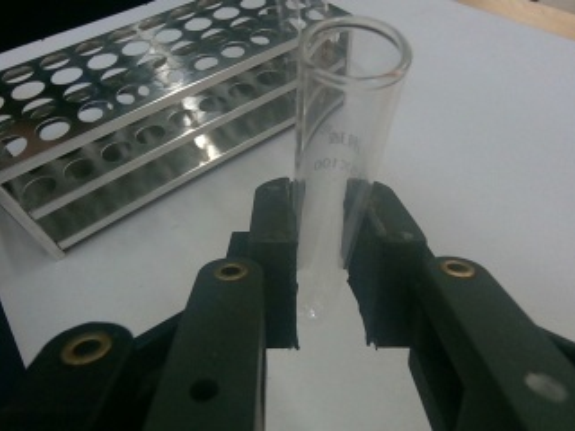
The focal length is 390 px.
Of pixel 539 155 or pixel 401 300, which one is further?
pixel 539 155

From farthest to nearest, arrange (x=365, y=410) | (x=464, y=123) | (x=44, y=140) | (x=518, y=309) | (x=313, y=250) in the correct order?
(x=464, y=123) > (x=44, y=140) > (x=365, y=410) > (x=313, y=250) > (x=518, y=309)

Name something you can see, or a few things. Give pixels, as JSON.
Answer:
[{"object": "clear glass test tube", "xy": [344, 151]}]

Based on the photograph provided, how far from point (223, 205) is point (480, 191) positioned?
0.170 metres

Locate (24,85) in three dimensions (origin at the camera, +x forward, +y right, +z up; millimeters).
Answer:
(234, -158, 78)

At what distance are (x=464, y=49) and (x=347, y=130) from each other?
36.3cm

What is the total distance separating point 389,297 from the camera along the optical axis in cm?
8.0

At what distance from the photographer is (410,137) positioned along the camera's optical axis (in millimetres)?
290

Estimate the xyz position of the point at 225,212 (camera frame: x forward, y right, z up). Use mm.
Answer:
(256, -40, 2)

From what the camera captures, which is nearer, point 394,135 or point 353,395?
point 353,395

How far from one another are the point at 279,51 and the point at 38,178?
164 mm

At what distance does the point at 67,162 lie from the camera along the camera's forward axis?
0.233 meters

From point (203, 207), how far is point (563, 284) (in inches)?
8.52

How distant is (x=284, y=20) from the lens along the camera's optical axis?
26.6cm

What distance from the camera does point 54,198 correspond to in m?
0.219

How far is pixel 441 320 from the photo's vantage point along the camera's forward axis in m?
0.065

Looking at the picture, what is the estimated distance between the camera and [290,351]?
197 millimetres

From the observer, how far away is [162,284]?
22.6 centimetres
